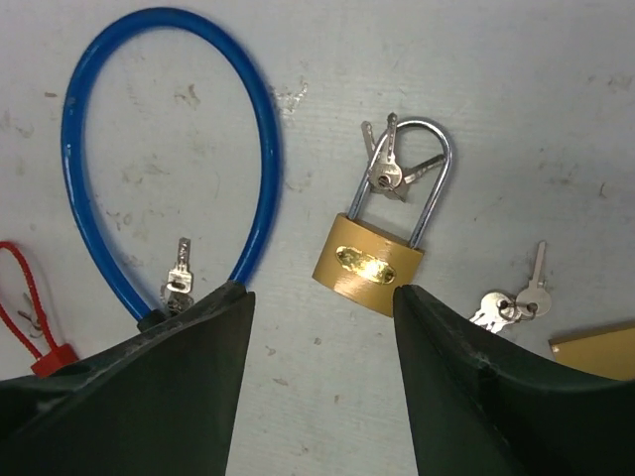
(1) So how far away from us is pixel (93, 79) in this picture (centimeters)? No need to be exact. Use a full sentence.
Solution: In this image, the depth of pixel (93, 79) is roughly 32 cm.
(2) Distance from pixel (516, 169) to pixel (545, 88) (centimeters)? No need to be exact. Use a full sentence.
Solution: The distance of pixel (545, 88) from pixel (516, 169) is about 4 cm.
(3) Which is further into the scene, pixel (545, 88) or pixel (140, 103)? Use a full sentence.
Solution: In terms of distance to the camera, between pixel (545, 88) and pixel (140, 103) the larger belongs to pixel (140, 103).
(4) How far off is pixel (316, 117) from whoever took this picture (centimeters)? No need to be exact. Use a full sentence.
Solution: Pixel (316, 117) has a depth from the camera of 27 cm.
(5) How far is pixel (537, 33) from me, looking through this camera (centimeters)? No need to be exact. Use a full sentence.
Solution: From the lens, pixel (537, 33) is about 22 cm away.
(6) What depth would a depth sensor at the camera report for pixel (516, 169) (centimeters)? No need to be exact. Use a full sentence.
Solution: In this image, the depth of pixel (516, 169) is roughly 23 cm.
(7) How far into the scene is pixel (453, 240), counting from the camera (centimeters)? No need to be exact. Use a full sentence.
Solution: Looking through the camera, pixel (453, 240) is about 25 cm away.
(8) Any idea how far pixel (537, 33) is from pixel (140, 103) (centimeters)? No need to be exact. Use a full sentence.
Solution: Between pixel (537, 33) and pixel (140, 103), the distance is 26 cm.
